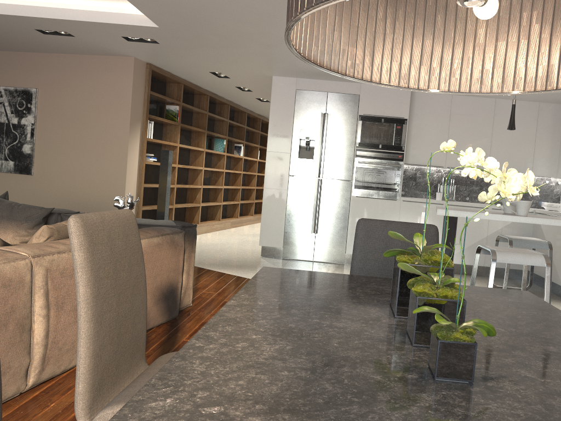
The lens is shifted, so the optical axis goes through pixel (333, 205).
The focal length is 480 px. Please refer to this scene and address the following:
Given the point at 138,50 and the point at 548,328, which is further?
the point at 138,50

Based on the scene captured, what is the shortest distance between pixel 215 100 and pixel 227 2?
5072mm

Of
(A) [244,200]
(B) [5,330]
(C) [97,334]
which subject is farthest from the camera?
(A) [244,200]

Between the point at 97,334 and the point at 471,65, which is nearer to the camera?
the point at 471,65

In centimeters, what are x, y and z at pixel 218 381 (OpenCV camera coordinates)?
(-20, 30, 82)

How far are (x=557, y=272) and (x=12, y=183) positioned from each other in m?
7.21

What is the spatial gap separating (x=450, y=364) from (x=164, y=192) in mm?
3760

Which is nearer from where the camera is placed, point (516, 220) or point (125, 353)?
point (125, 353)

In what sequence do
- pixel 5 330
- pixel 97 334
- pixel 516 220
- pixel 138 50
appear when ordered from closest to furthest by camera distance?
pixel 97 334 → pixel 5 330 → pixel 516 220 → pixel 138 50

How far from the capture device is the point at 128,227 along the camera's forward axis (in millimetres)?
1547

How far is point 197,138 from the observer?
838 centimetres

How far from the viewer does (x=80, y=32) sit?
17.2 ft

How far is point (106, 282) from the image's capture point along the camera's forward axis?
1363 mm

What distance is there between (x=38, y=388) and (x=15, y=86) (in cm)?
569

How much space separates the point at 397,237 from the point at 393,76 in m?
0.45

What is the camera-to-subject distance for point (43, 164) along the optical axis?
6.50 m

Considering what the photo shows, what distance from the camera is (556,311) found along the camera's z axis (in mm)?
1564

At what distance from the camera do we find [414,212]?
6640 mm

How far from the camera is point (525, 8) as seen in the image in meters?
0.78

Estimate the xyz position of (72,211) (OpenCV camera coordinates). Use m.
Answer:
(-2.18, 0.05, 4.02)

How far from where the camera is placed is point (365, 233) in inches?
84.8

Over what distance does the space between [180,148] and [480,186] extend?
16.0 feet

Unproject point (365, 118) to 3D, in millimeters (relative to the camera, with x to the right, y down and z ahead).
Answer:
(443, -1201, 6611)
